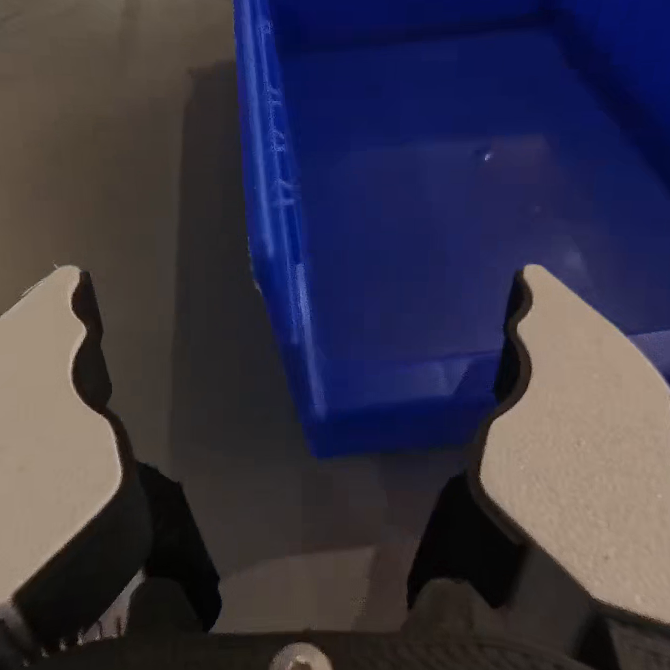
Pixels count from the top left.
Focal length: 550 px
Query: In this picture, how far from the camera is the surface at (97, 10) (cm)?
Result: around 36.5 cm
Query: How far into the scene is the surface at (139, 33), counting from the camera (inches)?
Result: around 13.6 in
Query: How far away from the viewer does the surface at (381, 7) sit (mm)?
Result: around 323 mm
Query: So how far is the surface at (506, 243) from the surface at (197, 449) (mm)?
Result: around 151 mm
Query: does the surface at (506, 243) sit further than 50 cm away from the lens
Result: no
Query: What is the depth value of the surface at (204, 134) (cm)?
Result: around 28.5 cm
